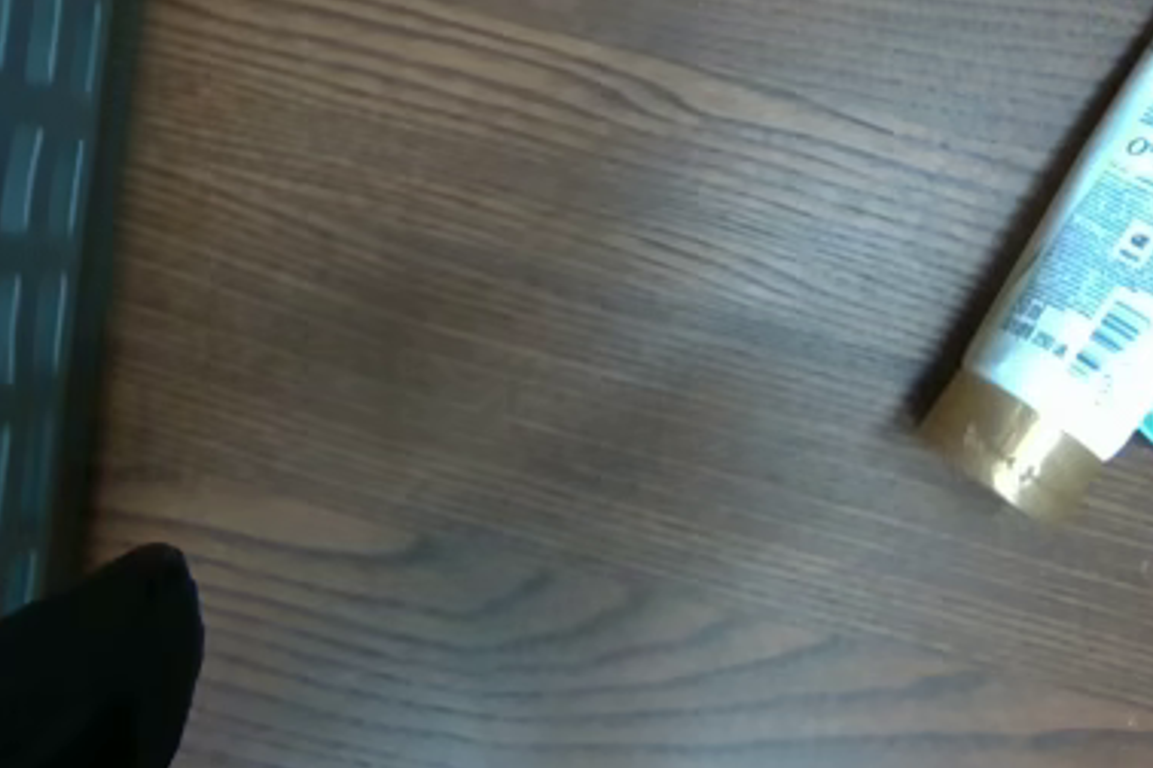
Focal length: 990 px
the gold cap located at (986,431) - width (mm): 24
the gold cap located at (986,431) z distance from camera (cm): 27.7
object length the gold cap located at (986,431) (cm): 4.7
